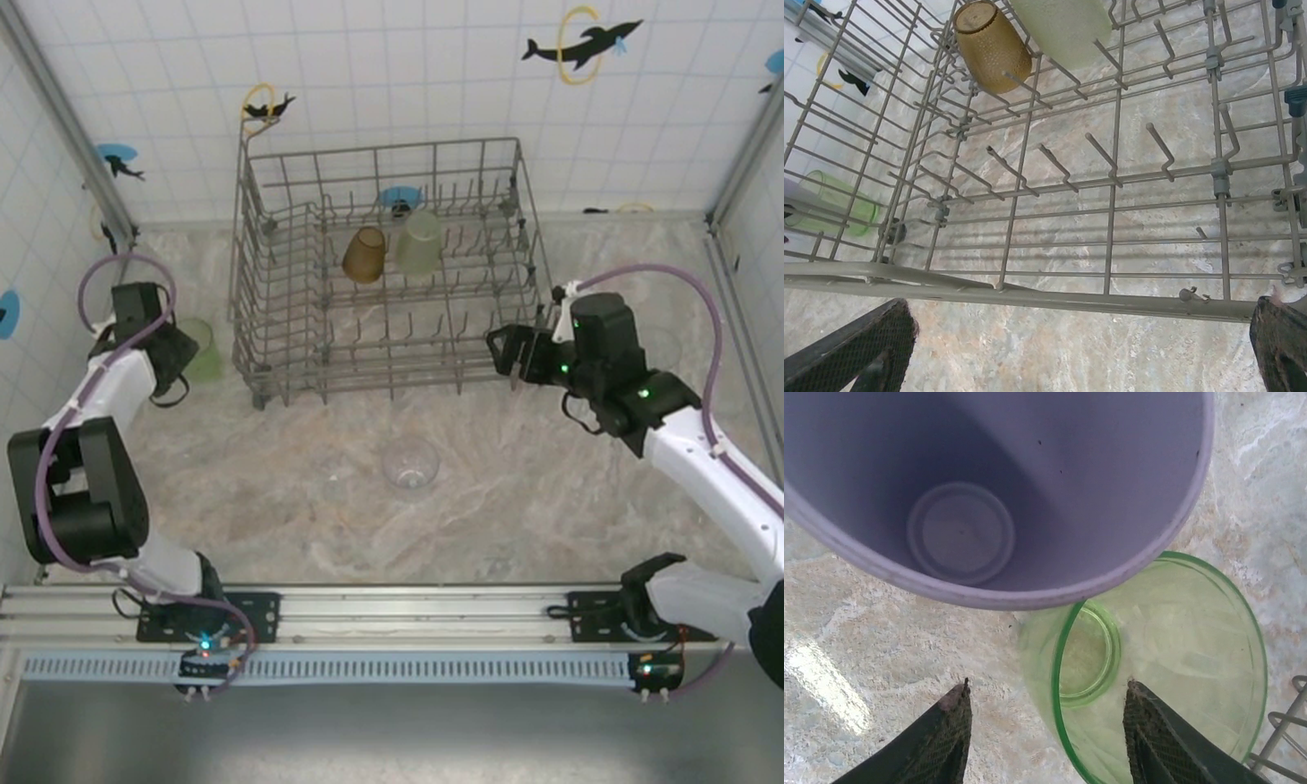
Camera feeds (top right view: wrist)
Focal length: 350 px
Q1. What's the approach-axis offset to the amber cup at pixel <992, 45> from the fingertips?
A1. 12.5 inches

Q2. The amber cup at pixel <992, 45> is on the left or the right of the end effector?
A2. left

Q3. State the up/down offset of the amber cup at pixel <992, 45> from the gripper's pointing line in the gripper frame.
A3. 1.9 inches up

